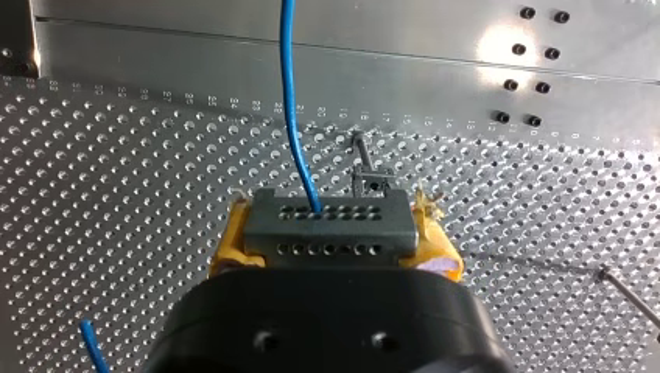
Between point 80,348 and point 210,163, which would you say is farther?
point 80,348

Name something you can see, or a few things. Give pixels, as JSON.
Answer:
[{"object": "connector", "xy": [327, 226]}]

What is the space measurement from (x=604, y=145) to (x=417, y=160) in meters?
0.177

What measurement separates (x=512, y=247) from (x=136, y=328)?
41.9cm

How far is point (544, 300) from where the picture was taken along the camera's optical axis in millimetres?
516

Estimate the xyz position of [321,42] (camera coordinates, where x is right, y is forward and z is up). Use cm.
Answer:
(-0.6, 40.3, 12.9)

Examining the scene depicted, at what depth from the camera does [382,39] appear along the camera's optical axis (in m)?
0.403

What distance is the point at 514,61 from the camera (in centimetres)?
41.2

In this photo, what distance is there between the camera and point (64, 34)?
397 millimetres

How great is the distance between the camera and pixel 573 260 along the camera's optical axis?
0.496 meters

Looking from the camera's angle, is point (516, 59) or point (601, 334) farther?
point (601, 334)

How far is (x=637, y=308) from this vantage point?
522mm

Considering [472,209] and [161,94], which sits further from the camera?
[472,209]

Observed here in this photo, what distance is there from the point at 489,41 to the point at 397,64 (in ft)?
0.264

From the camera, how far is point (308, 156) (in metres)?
0.445

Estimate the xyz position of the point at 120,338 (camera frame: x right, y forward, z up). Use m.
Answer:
(-0.234, 0.527, -0.165)

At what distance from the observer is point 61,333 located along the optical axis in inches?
20.61

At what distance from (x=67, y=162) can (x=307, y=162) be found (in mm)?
227
